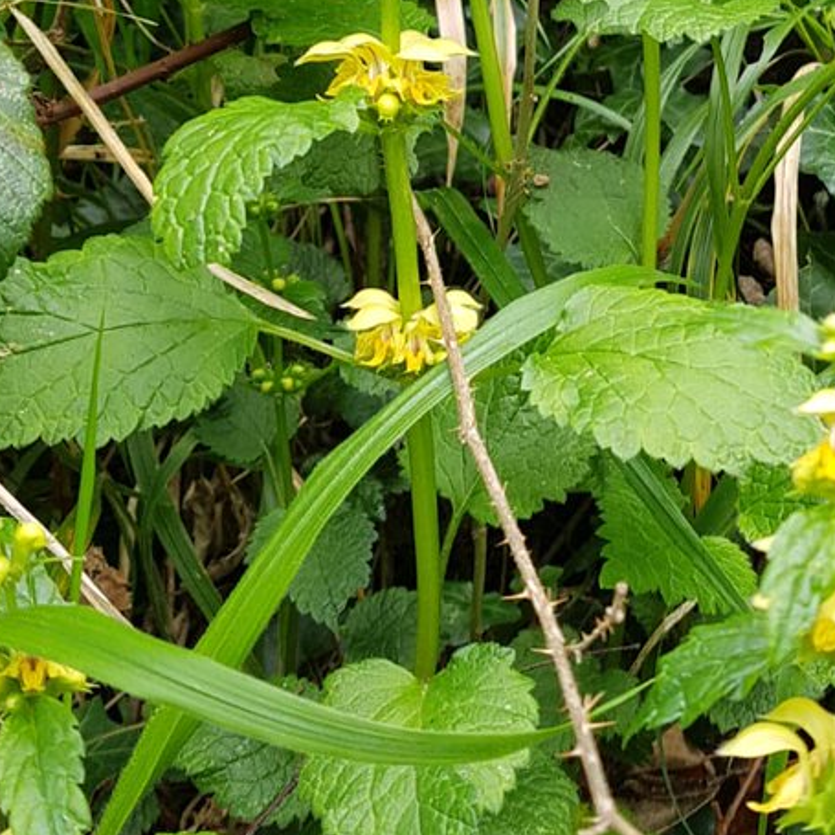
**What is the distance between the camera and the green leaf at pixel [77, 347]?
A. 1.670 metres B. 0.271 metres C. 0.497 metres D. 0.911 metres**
C.

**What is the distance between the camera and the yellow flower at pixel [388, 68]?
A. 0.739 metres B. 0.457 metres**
B.

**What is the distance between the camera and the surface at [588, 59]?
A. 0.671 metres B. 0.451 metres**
A.

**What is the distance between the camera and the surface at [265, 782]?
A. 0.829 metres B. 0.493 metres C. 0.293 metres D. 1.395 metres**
B.

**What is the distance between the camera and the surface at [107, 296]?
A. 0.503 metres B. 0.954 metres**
A.

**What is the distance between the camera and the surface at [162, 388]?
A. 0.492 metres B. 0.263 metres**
A.

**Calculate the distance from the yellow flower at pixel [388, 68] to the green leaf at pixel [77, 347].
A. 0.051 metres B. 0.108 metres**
B.

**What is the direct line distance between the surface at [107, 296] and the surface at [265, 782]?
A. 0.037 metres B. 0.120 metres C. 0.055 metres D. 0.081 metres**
B.

